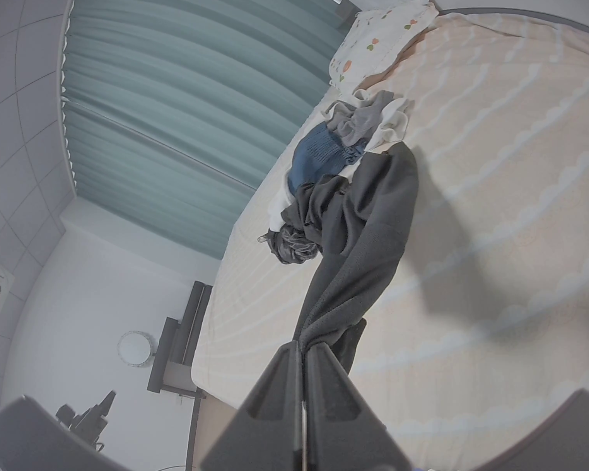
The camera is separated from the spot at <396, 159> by 0.23m.
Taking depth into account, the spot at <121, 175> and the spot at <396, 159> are 2.87m apart.
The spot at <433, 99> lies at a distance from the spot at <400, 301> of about 0.36m.
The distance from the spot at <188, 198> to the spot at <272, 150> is 1.20m.
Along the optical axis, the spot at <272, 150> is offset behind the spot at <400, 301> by 1.50m.
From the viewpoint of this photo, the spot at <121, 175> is 1.92m away.
